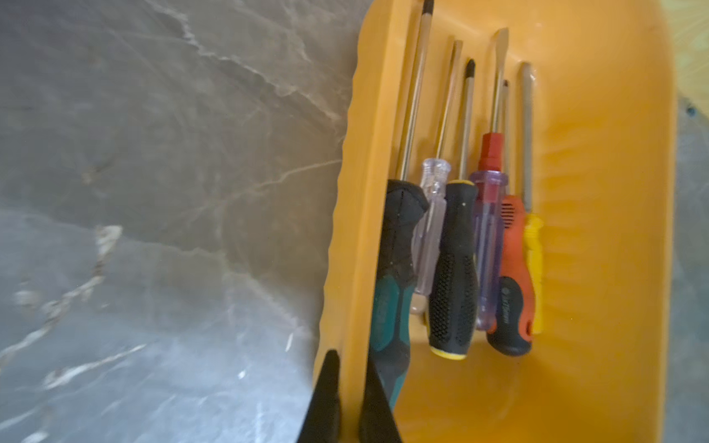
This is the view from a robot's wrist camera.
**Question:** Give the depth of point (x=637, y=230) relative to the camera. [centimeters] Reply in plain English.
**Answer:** Point (x=637, y=230) sits about 15.7 centimetres away.

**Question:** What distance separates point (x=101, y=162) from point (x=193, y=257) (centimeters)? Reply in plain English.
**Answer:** Roughly 4.7 centimetres.

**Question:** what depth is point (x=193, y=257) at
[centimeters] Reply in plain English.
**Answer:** Around 11.5 centimetres.

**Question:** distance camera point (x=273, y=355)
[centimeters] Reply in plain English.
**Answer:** Somewhere near 13.1 centimetres.

